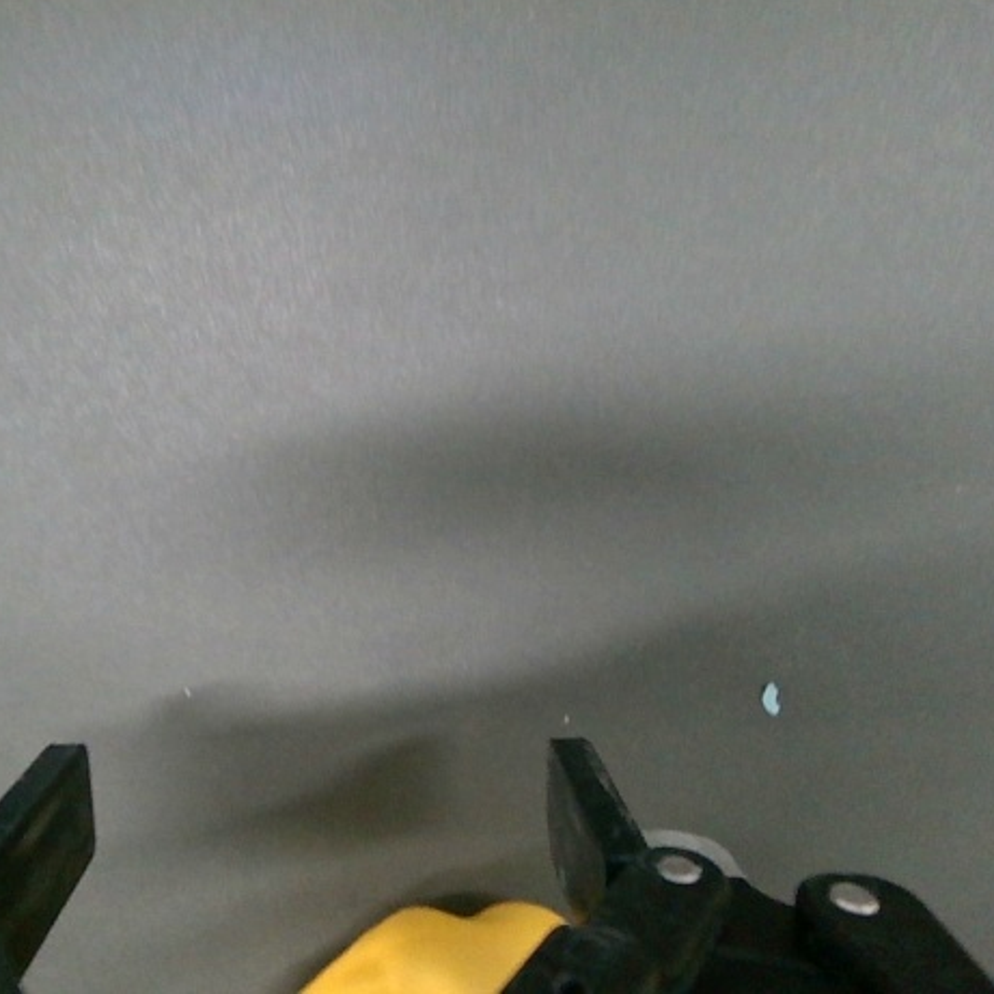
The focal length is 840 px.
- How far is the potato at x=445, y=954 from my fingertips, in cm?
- About 3.9 centimeters.
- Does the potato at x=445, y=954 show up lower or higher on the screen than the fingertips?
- Lower.
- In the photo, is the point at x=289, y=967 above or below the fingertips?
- Below.
